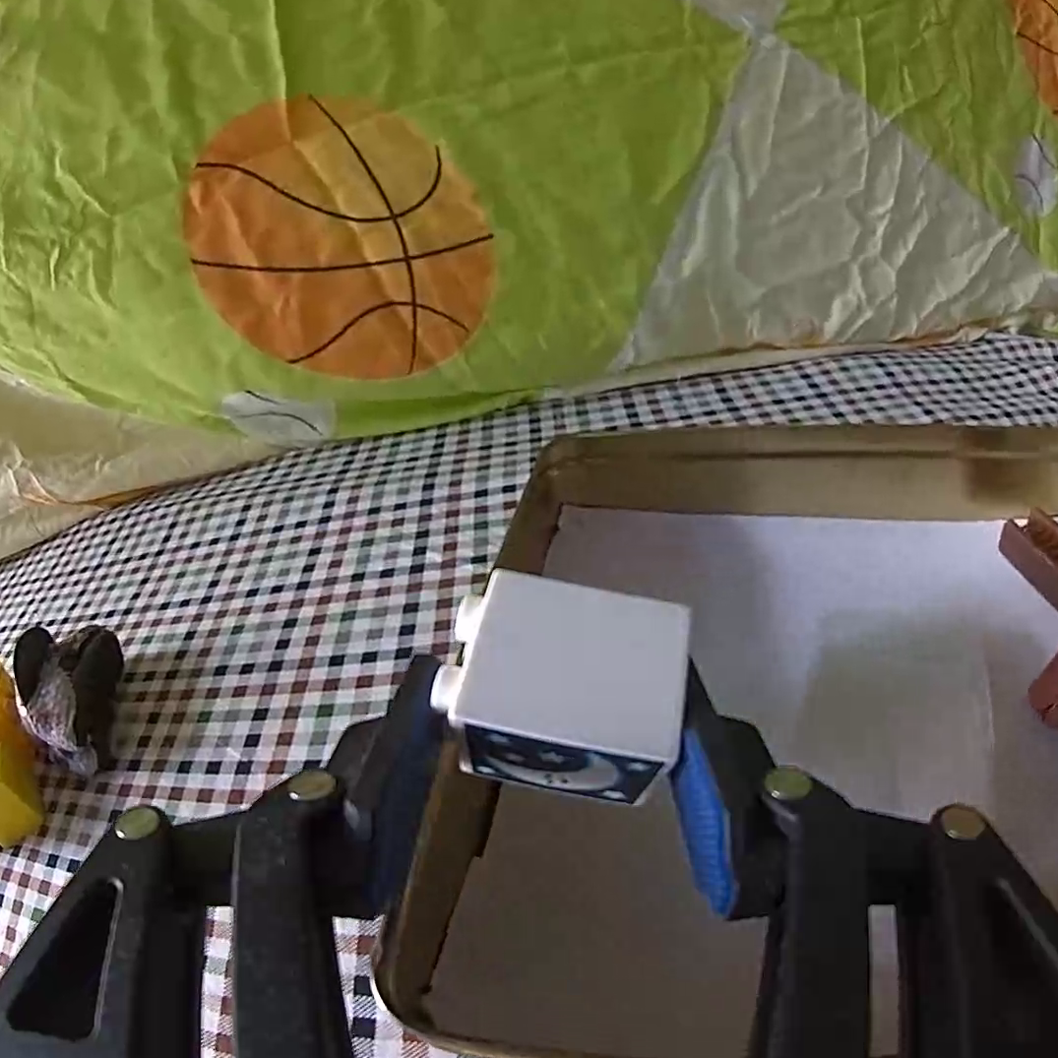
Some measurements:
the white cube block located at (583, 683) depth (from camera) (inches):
3.9
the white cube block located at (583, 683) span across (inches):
1.5
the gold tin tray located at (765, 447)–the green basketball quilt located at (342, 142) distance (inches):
9.3
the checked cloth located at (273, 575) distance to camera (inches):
10.6
